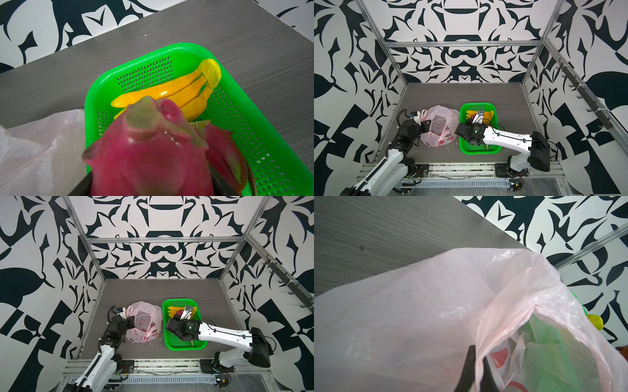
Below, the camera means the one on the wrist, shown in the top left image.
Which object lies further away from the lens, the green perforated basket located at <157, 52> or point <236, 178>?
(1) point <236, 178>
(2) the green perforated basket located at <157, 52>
2
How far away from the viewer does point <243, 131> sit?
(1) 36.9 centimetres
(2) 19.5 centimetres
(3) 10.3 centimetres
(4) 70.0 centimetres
2
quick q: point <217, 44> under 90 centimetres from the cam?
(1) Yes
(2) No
1
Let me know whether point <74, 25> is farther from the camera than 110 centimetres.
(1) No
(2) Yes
1
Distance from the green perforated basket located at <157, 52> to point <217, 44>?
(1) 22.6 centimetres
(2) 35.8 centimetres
1
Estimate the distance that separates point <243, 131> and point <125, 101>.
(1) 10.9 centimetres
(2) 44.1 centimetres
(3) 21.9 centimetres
3
